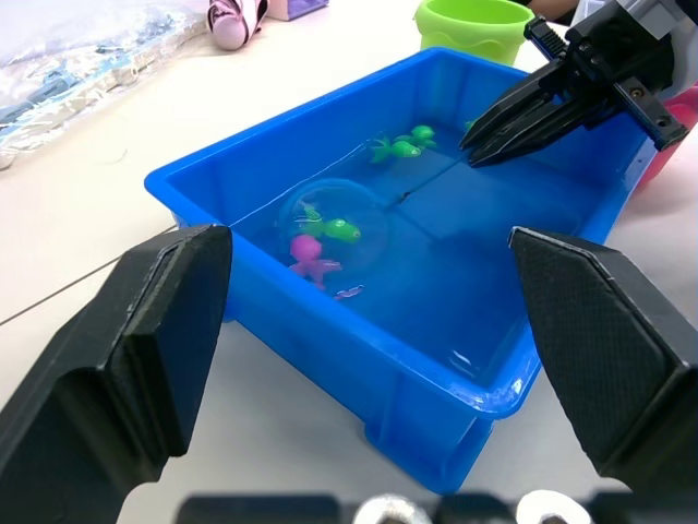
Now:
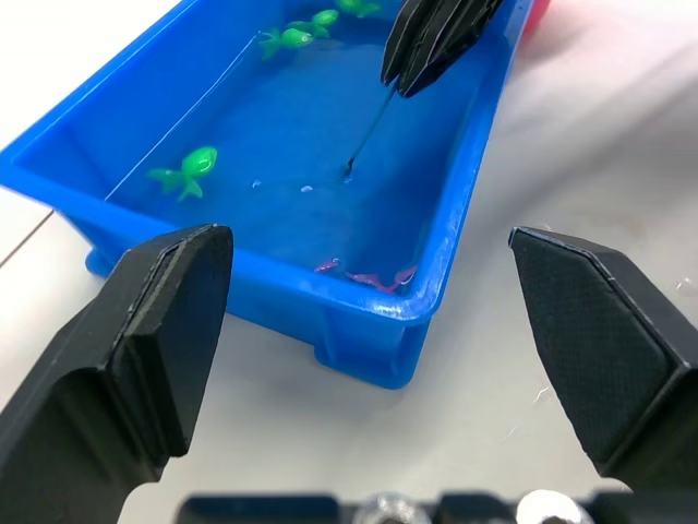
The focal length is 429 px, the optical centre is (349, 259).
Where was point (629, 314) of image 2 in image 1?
on the gripper
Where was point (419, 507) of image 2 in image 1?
on the gripper
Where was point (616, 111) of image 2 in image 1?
out of view
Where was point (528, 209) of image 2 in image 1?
hidden
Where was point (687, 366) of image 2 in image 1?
on the gripper
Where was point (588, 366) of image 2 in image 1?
on the gripper
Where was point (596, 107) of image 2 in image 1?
out of view
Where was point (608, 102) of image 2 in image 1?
out of view
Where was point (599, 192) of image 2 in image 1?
out of view
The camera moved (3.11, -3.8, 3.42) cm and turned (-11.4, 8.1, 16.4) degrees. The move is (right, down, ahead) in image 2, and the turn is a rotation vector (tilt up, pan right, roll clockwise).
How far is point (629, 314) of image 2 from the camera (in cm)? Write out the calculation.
Same point in image 1: it moves with the camera, so can't triangulate
Depth ≈ 6.2 cm
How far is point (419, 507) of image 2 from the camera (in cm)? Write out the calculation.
Same point in image 1: it moves with the camera, so can't triangulate
Depth ≈ 5.2 cm
